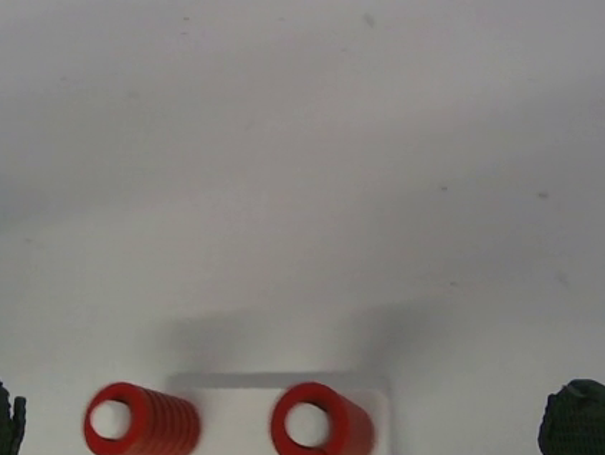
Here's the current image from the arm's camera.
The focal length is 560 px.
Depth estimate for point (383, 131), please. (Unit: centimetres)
I'd say 32.2 cm.

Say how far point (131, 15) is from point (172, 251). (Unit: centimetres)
Looks like 21.5 cm.

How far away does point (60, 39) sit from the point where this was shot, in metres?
That's 0.441 m.

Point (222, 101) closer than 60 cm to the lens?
yes

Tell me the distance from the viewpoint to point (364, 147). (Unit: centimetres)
Close to 32.1 cm.

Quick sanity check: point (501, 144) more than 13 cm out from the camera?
yes

